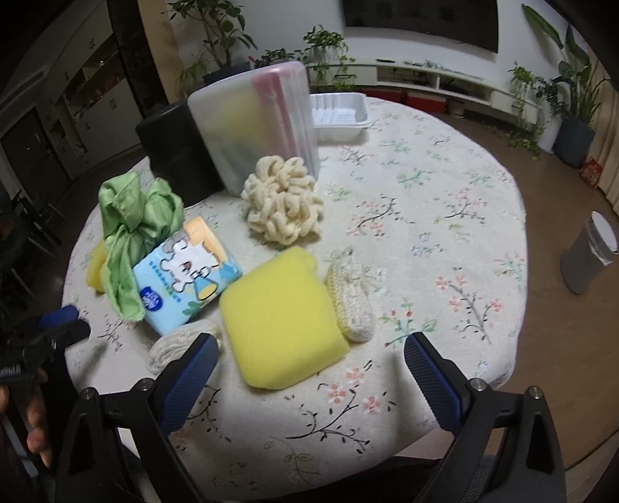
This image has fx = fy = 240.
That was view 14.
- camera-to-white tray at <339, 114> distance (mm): 354
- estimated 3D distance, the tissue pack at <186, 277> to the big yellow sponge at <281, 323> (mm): 75
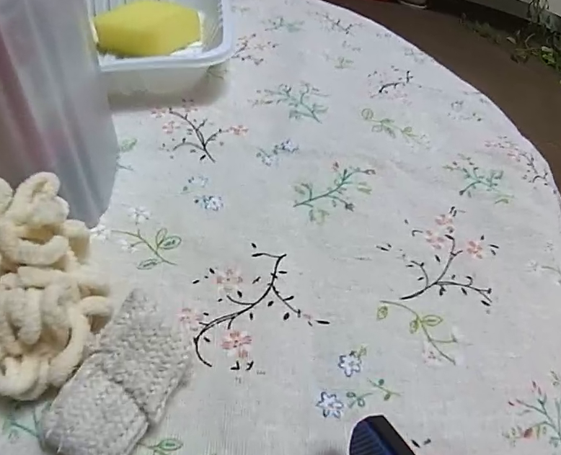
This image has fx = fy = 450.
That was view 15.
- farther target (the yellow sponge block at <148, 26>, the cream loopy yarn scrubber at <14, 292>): yellow sponge block
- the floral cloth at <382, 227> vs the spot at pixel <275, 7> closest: floral cloth at <382, 227>
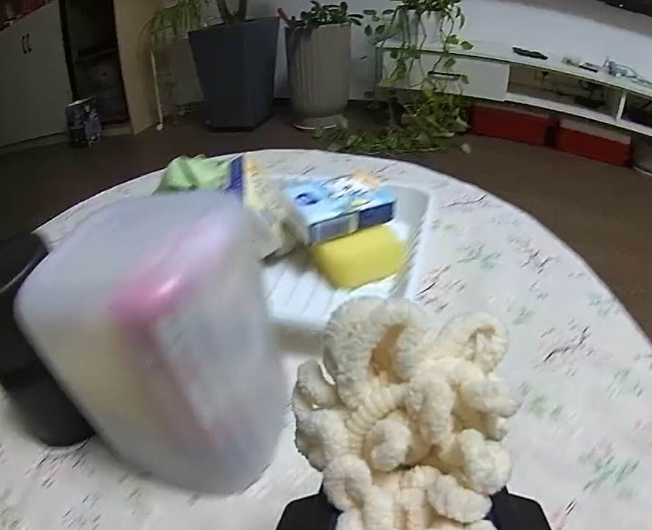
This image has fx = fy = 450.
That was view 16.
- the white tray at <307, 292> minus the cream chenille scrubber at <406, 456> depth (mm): 246
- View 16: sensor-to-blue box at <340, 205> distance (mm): 333
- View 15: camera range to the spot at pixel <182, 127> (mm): 230
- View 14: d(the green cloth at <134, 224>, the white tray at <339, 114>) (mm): 373
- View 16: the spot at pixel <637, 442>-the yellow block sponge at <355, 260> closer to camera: spot at pixel <637, 442>
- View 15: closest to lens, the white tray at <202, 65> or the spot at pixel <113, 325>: spot at pixel <113, 325>
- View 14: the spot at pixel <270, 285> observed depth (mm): 128
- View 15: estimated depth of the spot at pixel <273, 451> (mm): 122
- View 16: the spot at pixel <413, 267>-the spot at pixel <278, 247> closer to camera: spot at pixel <413, 267>
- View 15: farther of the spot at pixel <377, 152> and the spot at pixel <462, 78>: spot at pixel <462, 78>
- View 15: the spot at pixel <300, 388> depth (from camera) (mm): 138
